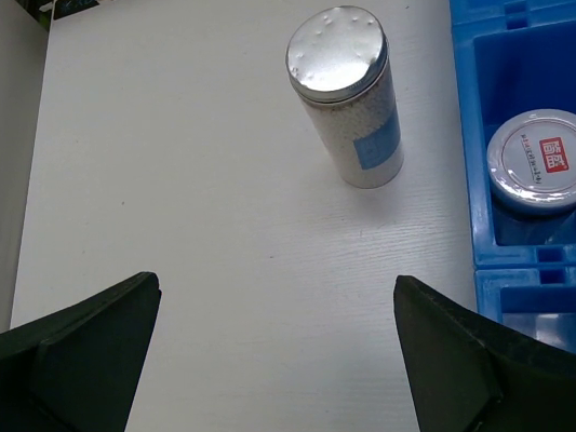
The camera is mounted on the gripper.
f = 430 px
open gripper how much for the short silver-lidded jar at [336, 58]?
[A] 13.3 cm
[B] 8.8 cm
[C] 5.8 cm
[C] 5.8 cm
Depth to the short silver-lidded jar at [336, 58], please.
[A] 23.7 cm
[B] 50.2 cm
[A] 23.7 cm
